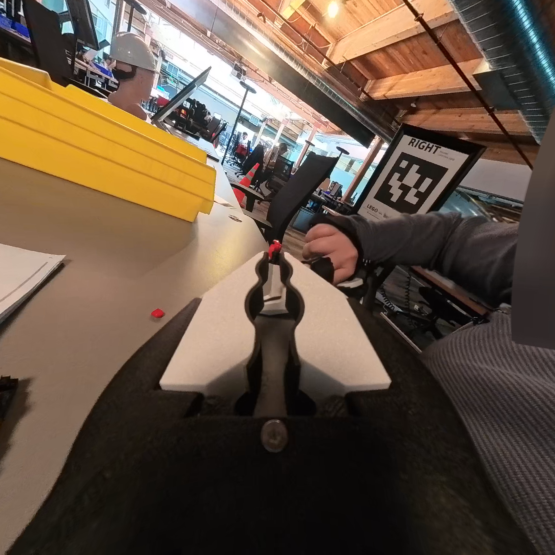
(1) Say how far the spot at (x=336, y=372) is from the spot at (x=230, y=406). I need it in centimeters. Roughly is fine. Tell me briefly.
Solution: Around 3 cm, point to point.
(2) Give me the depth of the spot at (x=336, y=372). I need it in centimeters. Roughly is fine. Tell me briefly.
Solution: 7 cm, roughly.
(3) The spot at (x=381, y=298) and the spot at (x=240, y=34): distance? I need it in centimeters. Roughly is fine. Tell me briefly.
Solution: Around 580 cm.
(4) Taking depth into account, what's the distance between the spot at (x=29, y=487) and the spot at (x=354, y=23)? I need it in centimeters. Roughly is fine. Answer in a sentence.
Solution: My estimate is 624 cm.
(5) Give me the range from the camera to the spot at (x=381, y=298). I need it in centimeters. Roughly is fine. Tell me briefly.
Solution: About 290 cm.
